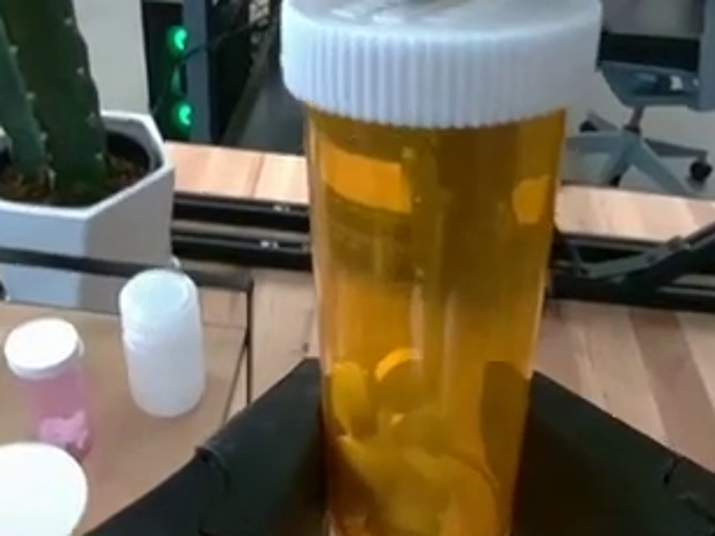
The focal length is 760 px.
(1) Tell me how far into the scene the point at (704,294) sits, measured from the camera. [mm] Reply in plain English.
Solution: It's roughly 655mm from the lens.
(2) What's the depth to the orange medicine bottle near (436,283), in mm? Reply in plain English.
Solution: 75mm, roughly.
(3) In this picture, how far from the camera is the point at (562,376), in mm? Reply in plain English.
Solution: It's about 590mm away.
